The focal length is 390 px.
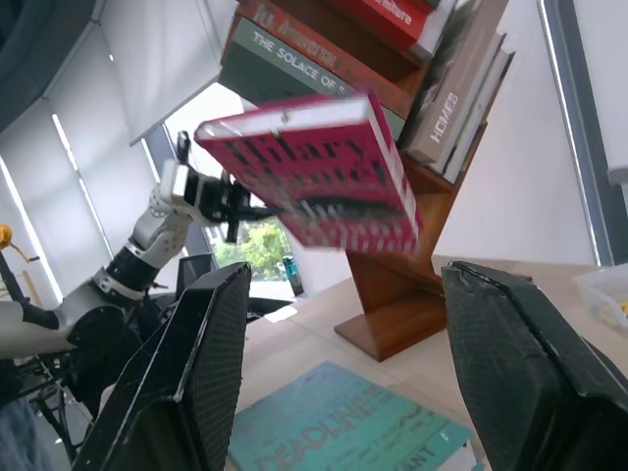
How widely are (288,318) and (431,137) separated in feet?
1.545

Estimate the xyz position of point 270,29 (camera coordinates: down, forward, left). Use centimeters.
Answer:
(-22.1, 41.6, 4.2)

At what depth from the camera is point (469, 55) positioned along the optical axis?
49.8cm

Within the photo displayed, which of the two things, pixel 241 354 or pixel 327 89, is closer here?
pixel 241 354

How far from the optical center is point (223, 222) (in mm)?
494

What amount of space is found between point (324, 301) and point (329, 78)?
49.3 centimetres

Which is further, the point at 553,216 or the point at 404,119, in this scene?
the point at 553,216

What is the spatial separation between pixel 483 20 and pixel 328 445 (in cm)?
53.3

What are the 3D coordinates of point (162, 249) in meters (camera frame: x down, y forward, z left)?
(0.020, 0.509, 0.193)

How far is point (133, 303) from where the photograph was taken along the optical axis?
0.525 meters

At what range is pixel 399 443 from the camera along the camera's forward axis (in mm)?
321

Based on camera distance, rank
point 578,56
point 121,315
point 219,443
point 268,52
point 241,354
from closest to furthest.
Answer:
1. point 219,443
2. point 241,354
3. point 268,52
4. point 121,315
5. point 578,56

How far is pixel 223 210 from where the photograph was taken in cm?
48.5

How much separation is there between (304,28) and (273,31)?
37mm

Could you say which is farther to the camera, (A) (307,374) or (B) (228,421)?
(A) (307,374)

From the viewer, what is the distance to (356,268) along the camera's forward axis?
25.95 inches

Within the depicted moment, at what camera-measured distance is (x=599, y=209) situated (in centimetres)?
75.7

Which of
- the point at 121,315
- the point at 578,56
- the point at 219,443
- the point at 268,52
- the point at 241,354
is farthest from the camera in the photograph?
the point at 578,56

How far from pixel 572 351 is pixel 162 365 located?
6.5 centimetres

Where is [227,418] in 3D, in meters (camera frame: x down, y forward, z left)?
(0.036, 0.076, 0.016)

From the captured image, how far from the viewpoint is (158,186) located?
0.478m

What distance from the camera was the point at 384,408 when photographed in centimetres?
37.4

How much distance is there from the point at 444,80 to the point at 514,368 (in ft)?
1.636
